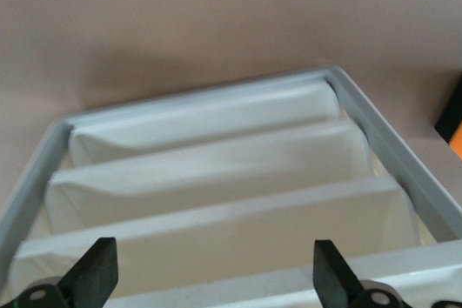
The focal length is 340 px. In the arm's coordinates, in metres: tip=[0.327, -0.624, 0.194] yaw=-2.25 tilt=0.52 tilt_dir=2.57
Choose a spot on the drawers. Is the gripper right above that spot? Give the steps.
Drawers: at (217, 178)
Spot straight below the gripper: (212, 76)
Offset right in the picture ≈ 0.000 m
Offset up in the picture ≈ -0.051 m
Picture right, in the arm's axes = (cos(yaw), sin(yaw)) = (cos(-2.25), sin(-2.25)) = (-0.628, -0.778)
Picture up, in the arm's axes = (-sin(yaw), cos(yaw)) = (0.778, -0.628)
Move = offset right · picture right + offset up · picture up = 0.000 · (-0.628, -0.778) + (-0.051) · (0.778, -0.628) = (-0.040, 0.032) m
Goal = tip + move = (0.327, -0.624) + (-0.040, 0.032) = (0.287, -0.592) m
Distance to move = √((-0.040)² + 0.032²) = 0.051 m
Lined up (within 0.02 m)? 0.051 ≥ 0.02, so no
